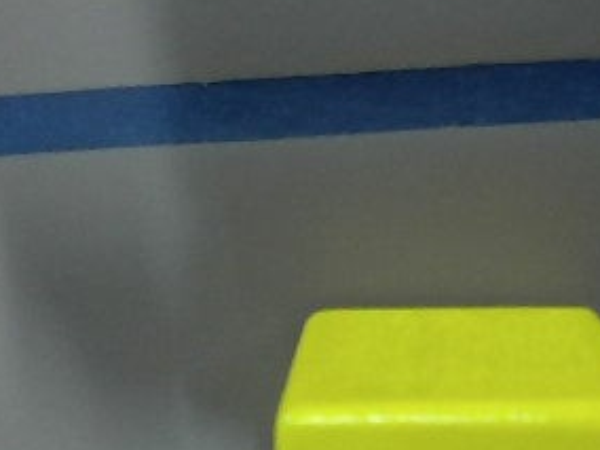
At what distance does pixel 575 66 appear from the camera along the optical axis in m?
0.165

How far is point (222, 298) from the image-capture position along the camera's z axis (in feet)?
0.588

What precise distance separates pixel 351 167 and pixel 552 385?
0.060m

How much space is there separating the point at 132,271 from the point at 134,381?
2.1 centimetres

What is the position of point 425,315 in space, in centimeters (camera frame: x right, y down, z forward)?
(2.1, 1.5, 16.2)

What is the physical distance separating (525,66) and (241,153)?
0.051m

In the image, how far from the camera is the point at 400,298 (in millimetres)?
176

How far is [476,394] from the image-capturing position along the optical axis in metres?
0.124

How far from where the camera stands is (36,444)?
18.8cm

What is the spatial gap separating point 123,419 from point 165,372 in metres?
0.012

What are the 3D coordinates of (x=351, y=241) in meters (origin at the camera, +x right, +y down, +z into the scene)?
(0.009, 0.003, 0.175)

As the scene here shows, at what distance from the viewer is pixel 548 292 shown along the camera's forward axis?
0.569ft

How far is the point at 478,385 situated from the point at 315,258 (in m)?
0.056

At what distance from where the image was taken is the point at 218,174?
0.175m

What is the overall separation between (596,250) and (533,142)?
0.022 meters

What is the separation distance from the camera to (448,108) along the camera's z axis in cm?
16.9

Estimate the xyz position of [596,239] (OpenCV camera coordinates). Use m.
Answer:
(0.052, 0.003, 0.171)

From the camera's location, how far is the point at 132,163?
176 millimetres
